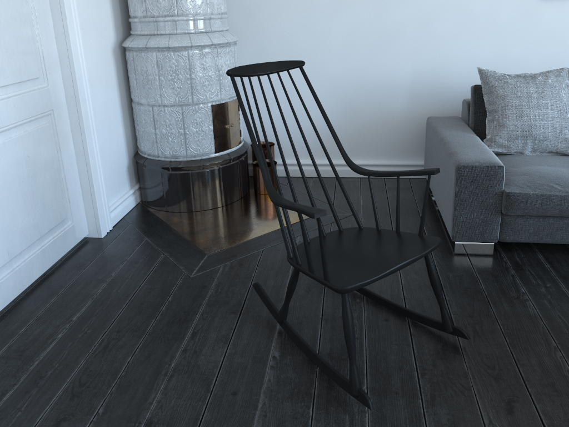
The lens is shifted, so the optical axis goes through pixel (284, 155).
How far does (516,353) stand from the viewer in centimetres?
176

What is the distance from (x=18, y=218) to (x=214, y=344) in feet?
3.54

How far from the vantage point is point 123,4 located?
309 centimetres

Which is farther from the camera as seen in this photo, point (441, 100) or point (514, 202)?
point (441, 100)

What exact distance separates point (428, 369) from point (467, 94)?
212cm

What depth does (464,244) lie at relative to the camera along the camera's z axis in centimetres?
244

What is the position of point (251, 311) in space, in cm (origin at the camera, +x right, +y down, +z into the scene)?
(-14, 66, 207)

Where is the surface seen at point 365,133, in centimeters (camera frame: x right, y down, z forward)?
(58, -16, 350)

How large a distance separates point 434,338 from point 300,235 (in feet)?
3.38

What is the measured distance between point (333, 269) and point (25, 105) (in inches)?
63.0

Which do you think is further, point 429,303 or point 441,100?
point 441,100

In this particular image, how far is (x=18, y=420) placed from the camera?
156 centimetres

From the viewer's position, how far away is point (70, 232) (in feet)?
8.58

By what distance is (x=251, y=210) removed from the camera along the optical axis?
3078mm

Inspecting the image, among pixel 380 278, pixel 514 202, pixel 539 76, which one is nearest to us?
pixel 380 278

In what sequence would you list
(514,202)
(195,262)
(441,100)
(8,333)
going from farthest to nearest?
(441,100) → (195,262) → (514,202) → (8,333)

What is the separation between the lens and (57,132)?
2496 millimetres

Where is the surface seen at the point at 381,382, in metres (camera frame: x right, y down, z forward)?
(0.33, 0.77, 1.66)

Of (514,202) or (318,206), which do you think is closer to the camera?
(514,202)

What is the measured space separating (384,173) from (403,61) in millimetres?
1627

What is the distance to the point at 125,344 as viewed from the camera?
1892 millimetres

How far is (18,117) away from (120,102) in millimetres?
885

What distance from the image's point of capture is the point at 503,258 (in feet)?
7.89
